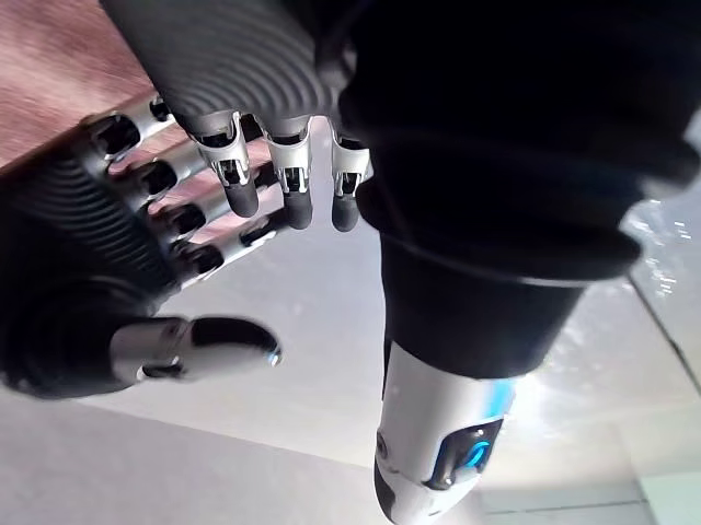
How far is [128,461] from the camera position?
552mm

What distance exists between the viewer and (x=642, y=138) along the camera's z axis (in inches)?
2.43

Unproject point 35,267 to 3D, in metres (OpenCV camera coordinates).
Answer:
(-0.139, -0.003, 0.139)

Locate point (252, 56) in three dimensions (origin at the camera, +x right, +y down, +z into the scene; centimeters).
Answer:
(-2.7, -5.4, 8.1)

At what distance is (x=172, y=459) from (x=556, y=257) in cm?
74.3

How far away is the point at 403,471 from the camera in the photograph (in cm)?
14.2

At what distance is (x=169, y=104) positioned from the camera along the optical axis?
108 mm

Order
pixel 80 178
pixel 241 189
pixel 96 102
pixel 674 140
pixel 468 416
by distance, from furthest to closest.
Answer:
pixel 96 102 → pixel 241 189 → pixel 80 178 → pixel 468 416 → pixel 674 140

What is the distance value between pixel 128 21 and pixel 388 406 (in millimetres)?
147

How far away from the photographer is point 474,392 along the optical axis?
0.363 ft

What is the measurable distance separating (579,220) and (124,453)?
0.73m

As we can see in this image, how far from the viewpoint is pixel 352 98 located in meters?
0.06

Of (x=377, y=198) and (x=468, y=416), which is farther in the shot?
(x=468, y=416)

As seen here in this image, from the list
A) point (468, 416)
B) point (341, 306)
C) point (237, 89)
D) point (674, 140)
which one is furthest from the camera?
point (341, 306)

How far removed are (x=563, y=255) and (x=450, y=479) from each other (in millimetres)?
110

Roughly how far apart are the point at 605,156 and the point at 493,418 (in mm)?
95

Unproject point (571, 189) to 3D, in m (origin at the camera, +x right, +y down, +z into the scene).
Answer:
(0.044, -0.018, 0.068)

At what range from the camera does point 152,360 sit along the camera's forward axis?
12.0cm

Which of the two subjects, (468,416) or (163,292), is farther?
(163,292)

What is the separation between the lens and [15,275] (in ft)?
0.44

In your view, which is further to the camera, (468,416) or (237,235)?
(237,235)

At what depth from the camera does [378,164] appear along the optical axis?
80 millimetres

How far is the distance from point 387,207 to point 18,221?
0.522 ft
